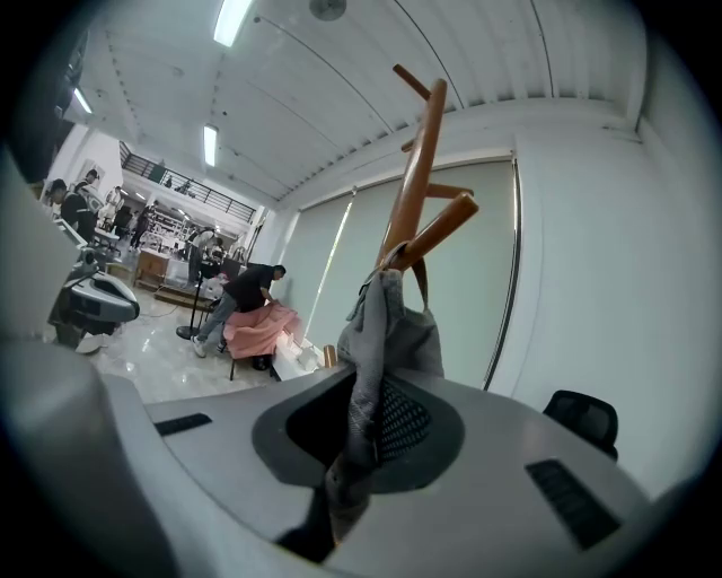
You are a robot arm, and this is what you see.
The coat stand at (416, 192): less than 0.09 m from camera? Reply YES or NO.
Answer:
NO
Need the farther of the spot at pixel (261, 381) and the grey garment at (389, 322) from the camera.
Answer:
The spot at pixel (261, 381)
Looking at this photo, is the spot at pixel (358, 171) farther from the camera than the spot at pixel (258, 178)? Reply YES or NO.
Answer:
NO
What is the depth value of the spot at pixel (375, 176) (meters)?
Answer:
1.98 m
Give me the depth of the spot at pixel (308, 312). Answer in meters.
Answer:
2.24 m
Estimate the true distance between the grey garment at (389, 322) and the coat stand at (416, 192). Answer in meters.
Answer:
0.15 m
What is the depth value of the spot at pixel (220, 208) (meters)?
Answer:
6.58 m
